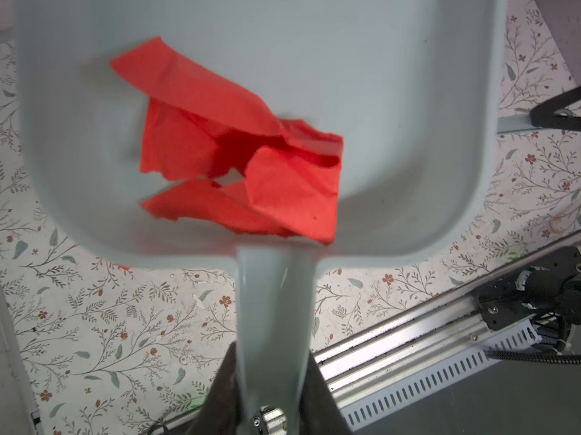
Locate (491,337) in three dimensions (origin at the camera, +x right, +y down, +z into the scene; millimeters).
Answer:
(345, 195, 458)

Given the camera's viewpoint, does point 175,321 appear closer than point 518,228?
Yes

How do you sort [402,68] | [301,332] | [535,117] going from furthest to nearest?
[535,117]
[402,68]
[301,332]

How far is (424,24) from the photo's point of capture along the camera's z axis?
88mm

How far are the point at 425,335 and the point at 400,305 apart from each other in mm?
65

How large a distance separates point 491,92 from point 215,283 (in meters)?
0.417

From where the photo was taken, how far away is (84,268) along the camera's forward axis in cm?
39.6

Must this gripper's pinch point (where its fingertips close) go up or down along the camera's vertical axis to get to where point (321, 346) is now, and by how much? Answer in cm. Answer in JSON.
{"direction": "down", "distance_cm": 15.8}

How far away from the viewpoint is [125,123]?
8.0 cm

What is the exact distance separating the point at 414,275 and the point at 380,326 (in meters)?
0.104

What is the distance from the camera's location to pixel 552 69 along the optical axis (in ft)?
1.689

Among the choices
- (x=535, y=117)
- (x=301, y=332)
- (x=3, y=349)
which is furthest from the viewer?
(x=3, y=349)

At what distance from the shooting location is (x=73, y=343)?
1.259ft

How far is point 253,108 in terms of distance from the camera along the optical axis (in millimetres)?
83

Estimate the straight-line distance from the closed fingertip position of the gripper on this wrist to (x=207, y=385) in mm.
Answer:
399

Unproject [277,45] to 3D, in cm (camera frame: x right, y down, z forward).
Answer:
(-0.5, -5.7, 8.5)

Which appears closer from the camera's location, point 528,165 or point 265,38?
point 265,38

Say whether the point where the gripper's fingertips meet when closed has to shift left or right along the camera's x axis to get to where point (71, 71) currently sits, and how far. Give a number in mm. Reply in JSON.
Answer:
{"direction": "left", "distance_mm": 55}

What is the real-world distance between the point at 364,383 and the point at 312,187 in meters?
0.462

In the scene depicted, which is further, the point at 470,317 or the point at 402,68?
the point at 470,317

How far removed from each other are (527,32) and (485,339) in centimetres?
54.8

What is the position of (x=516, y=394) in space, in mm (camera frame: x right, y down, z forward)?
(382, 283, 456)

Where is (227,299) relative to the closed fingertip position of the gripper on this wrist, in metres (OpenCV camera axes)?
(-0.102, 0.083, 0.323)

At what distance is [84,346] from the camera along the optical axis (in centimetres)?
38.5

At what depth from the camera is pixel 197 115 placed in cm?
8.1

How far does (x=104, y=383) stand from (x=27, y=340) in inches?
5.95

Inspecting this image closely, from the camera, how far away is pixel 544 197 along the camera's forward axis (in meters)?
0.492
